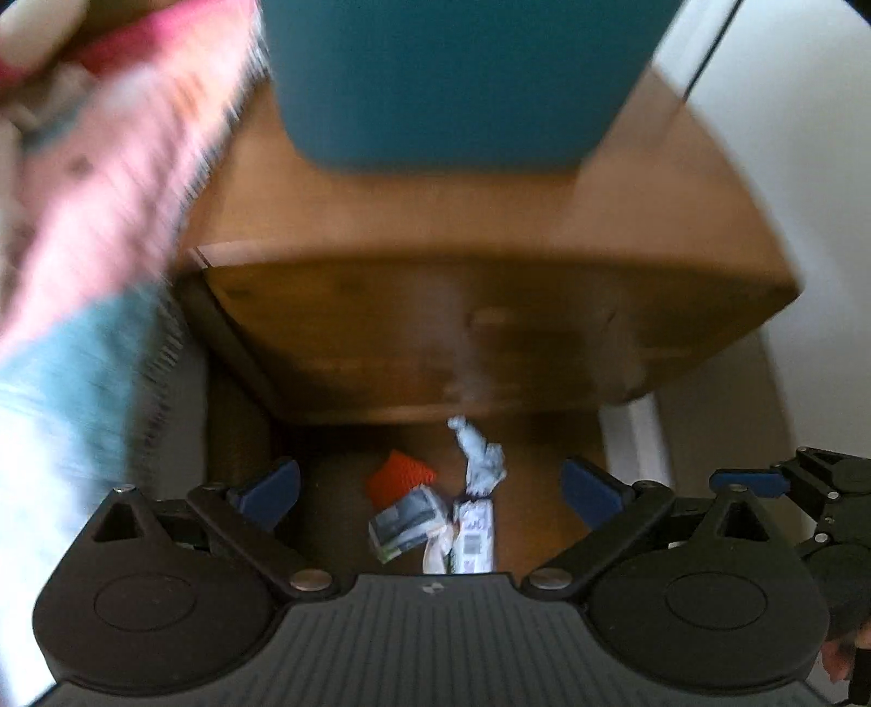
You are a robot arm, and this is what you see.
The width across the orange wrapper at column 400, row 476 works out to 2.4 in.
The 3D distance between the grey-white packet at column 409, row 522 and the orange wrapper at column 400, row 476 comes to 2.9 in.
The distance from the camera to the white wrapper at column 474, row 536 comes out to 21.3 in.
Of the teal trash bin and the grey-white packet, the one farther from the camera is the grey-white packet.
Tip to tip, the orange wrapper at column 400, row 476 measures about 3.8 in.
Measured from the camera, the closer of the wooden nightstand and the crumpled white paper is the wooden nightstand.
